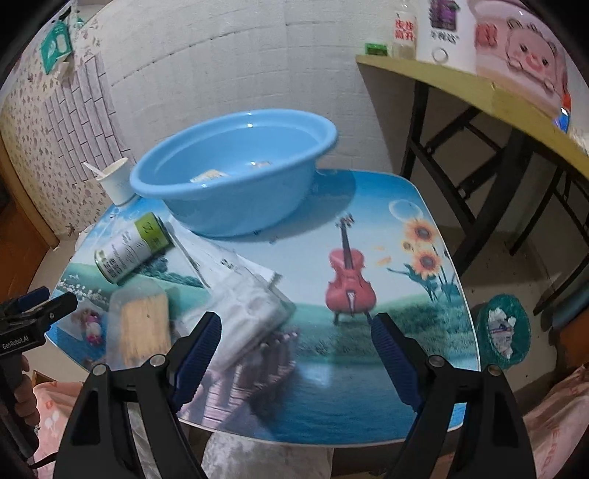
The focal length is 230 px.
Okay, the spot at pixel (356, 313) versus the spot at pixel (165, 274): which one's closer to the camera?
The nearer one is the spot at pixel (356, 313).
Okay, the spot at pixel (408, 285) versus the spot at pixel (410, 151): which one's closer to the camera?
The nearer one is the spot at pixel (408, 285).
Okay, the spot at pixel (320, 186) versus the spot at pixel (116, 302): which one's closer to the camera?
The nearer one is the spot at pixel (116, 302).
Tell me how far it is between the spot at pixel (408, 285) and the spot at pixel (356, 313).
About 6.1 centimeters.
What's the z-distance of the spot at pixel (148, 256) from the camera?
The depth is 22.9 centimeters.
What is the Euclidean distance between the spot at pixel (148, 256) and the spot at pixel (320, 186)?
My estimate is 24.7 centimeters.
